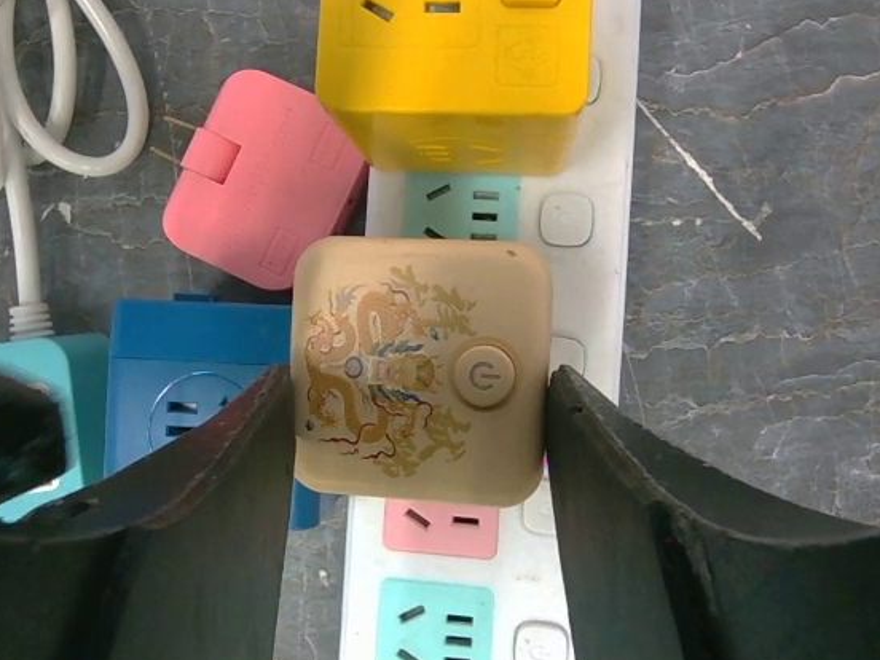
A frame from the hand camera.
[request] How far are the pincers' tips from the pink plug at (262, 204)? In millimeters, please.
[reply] 103 millimeters from the fingertips.
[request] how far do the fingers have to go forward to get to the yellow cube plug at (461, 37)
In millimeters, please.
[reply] About 55 millimeters along the axis.
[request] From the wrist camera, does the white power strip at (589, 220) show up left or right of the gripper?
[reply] Right, that's it.
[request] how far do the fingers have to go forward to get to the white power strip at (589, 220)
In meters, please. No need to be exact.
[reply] Approximately 0.06 meters.
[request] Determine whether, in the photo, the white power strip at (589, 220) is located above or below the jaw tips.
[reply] The white power strip at (589, 220) appears above the jaw tips in the photo.
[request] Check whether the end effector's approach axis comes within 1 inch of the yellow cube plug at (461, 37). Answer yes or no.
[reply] no
